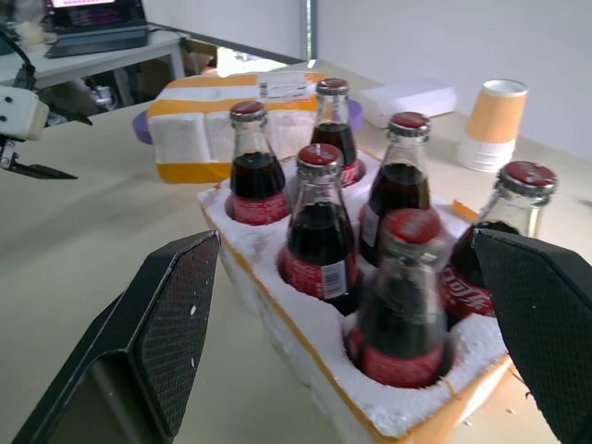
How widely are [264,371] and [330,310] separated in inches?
4.17

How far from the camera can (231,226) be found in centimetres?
29.7

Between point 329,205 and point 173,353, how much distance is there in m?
0.173

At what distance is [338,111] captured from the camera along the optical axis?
323 millimetres

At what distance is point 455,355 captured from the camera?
0.197 metres

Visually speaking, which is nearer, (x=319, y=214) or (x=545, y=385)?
(x=545, y=385)

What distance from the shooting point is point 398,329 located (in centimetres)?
17.4

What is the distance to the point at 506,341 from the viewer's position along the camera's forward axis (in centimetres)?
8.6

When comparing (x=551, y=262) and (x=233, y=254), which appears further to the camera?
(x=233, y=254)

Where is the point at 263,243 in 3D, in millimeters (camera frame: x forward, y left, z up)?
(282, 22, -17)

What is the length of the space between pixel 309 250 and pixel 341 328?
0.053 m

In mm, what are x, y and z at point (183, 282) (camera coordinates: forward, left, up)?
(76, 23, -13)

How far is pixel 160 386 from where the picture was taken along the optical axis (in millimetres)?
64

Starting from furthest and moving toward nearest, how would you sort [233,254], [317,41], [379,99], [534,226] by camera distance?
1. [317,41]
2. [379,99]
3. [233,254]
4. [534,226]

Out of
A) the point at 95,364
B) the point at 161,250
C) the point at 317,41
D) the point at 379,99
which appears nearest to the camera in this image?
the point at 95,364

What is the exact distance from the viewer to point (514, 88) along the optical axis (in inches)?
18.79

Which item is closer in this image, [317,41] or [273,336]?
[273,336]

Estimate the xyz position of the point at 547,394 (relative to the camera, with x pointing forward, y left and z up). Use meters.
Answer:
(0.071, -0.051, -0.034)

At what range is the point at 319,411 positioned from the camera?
27.0 cm

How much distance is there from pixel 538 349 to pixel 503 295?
0.016 metres

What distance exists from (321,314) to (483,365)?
0.093m

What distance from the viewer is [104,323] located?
6.1 cm

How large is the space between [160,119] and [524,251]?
0.468 m
